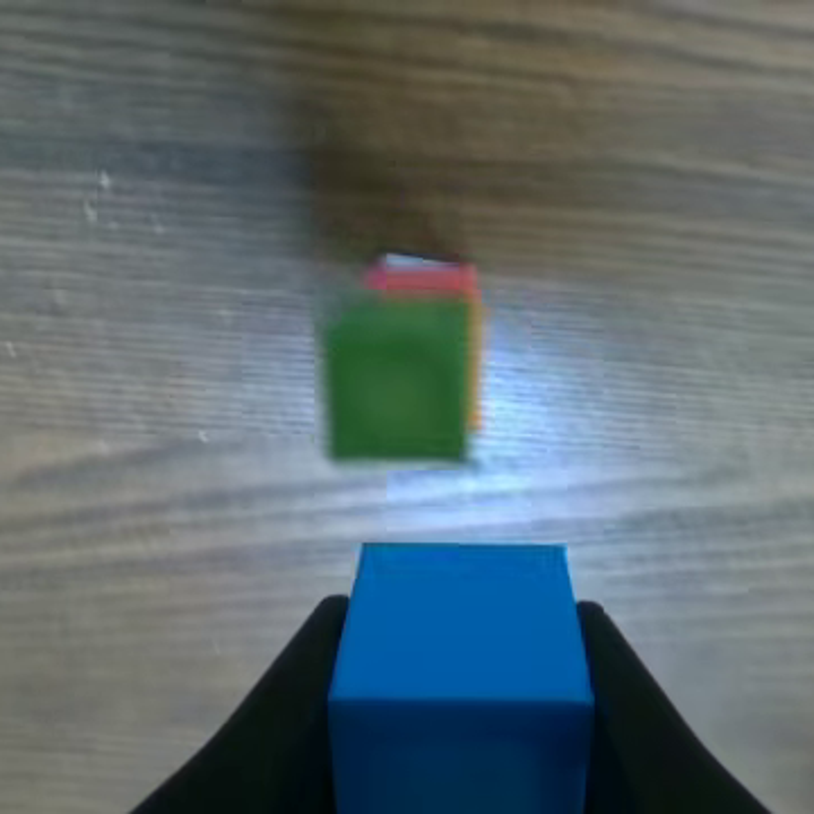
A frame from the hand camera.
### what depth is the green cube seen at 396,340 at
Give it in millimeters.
115 mm.

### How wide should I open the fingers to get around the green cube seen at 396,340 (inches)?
0.9 in.

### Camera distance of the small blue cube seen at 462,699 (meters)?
0.073 m.

